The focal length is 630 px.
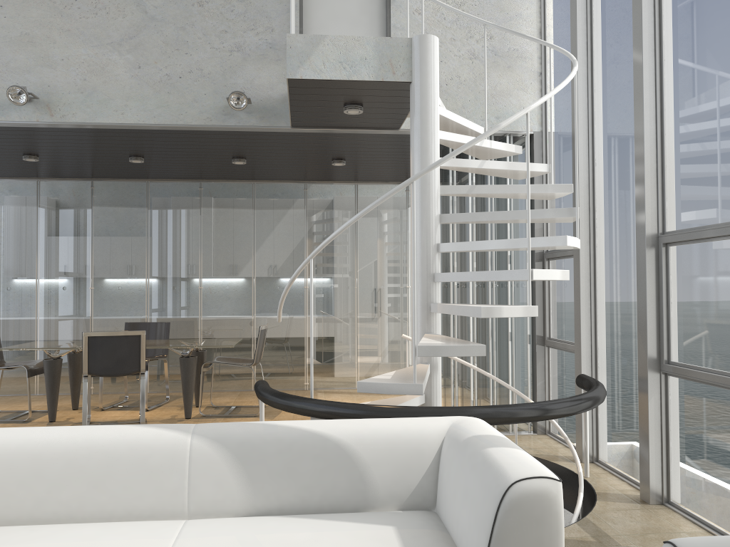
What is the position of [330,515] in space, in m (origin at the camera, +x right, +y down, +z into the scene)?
(-0.14, 0.97, 2.54)

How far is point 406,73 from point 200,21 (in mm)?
2172

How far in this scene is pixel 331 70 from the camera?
4.23 meters

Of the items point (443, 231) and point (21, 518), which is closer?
point (21, 518)

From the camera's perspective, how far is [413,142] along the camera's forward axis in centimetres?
426

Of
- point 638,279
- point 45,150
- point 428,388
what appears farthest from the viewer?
point 45,150

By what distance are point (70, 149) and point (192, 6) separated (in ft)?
6.59

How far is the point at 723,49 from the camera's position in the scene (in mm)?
3275

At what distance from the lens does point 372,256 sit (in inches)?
326

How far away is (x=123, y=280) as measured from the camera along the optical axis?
7956 mm

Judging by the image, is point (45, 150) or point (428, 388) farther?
point (45, 150)

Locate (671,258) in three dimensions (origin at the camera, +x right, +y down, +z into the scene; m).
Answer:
(1.81, -0.09, 3.73)

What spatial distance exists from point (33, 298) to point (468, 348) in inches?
257

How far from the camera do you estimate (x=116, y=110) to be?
5.31 m

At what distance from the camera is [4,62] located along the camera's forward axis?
5.23 m

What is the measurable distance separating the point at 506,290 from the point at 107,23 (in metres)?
4.13

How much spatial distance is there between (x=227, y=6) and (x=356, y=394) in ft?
15.0

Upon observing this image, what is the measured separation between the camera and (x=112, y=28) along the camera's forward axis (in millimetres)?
5321

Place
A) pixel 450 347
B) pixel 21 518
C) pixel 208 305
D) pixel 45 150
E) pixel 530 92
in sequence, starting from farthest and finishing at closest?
pixel 208 305
pixel 45 150
pixel 530 92
pixel 450 347
pixel 21 518

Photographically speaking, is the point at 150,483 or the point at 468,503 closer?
the point at 468,503

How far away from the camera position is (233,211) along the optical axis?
811 cm

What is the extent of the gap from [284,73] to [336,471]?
12.7 ft

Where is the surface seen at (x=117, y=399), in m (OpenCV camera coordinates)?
(-2.93, 1.50, 7.48)
